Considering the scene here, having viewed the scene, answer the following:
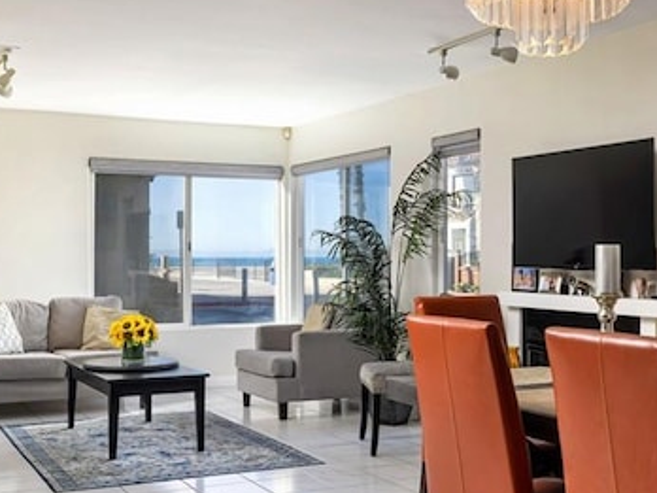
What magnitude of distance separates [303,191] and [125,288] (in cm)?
190

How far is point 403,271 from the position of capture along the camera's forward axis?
7.23 m

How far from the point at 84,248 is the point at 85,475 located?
143 inches

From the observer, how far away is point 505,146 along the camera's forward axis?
6.16m

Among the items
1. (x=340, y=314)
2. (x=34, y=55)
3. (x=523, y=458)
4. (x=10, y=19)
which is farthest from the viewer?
(x=340, y=314)

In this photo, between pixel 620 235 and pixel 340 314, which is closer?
pixel 620 235

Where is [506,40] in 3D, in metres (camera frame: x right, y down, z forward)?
(1.04, -1.19, 5.49)

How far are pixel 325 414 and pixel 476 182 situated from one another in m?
2.02

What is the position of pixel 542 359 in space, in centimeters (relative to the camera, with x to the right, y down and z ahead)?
(129, 68, 566)

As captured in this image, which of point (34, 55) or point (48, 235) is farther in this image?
point (48, 235)

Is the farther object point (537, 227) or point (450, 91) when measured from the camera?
point (450, 91)

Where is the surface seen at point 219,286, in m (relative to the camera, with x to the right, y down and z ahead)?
(-1.03, 0.38, 9.00)

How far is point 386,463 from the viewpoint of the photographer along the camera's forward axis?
5266mm

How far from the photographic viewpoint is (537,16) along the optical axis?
2.98 metres

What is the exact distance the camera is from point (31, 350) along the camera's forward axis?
7604 mm

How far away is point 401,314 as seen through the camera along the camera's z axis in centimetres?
688

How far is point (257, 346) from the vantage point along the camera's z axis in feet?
24.3

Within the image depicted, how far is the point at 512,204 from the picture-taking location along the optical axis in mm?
6031

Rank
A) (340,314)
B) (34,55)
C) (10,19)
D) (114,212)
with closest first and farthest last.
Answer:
1. (10,19)
2. (34,55)
3. (340,314)
4. (114,212)

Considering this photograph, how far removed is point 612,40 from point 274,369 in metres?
3.14

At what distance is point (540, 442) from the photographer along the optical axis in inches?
135

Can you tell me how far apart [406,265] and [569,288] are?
1887 mm

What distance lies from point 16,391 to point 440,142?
3.54 meters
